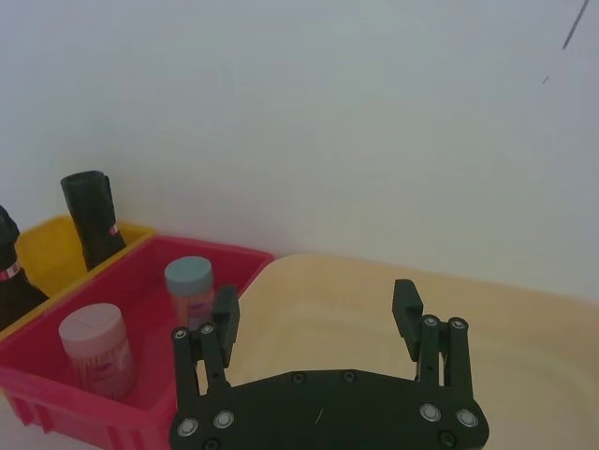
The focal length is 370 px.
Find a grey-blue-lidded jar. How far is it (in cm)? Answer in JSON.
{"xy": [190, 280], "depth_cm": 37.5}
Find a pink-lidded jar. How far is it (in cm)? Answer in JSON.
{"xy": [92, 333], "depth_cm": 30.7}
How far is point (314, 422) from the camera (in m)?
0.10
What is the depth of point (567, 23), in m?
0.28
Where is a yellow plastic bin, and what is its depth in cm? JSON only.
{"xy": [49, 248], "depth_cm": 52.3}
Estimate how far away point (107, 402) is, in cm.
26.1
